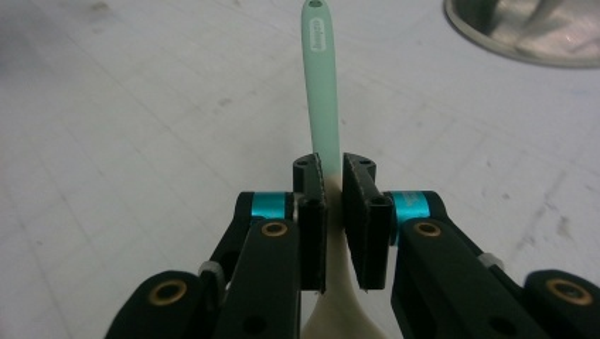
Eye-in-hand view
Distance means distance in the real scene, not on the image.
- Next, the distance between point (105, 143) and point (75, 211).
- Approximately 50 millimetres.
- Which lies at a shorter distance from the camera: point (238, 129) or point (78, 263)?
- Point (78, 263).
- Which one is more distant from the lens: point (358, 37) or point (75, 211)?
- Point (358, 37).
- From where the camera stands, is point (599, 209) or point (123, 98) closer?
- Point (599, 209).
